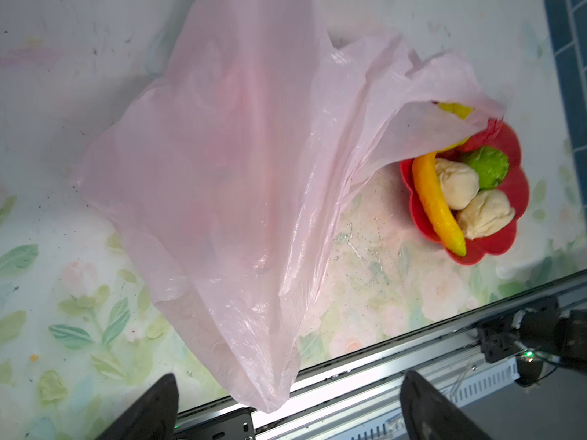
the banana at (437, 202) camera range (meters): 0.378
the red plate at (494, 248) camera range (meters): 0.408
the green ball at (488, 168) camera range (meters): 0.395
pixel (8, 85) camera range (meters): 0.298
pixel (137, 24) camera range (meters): 0.347
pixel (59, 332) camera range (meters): 0.277
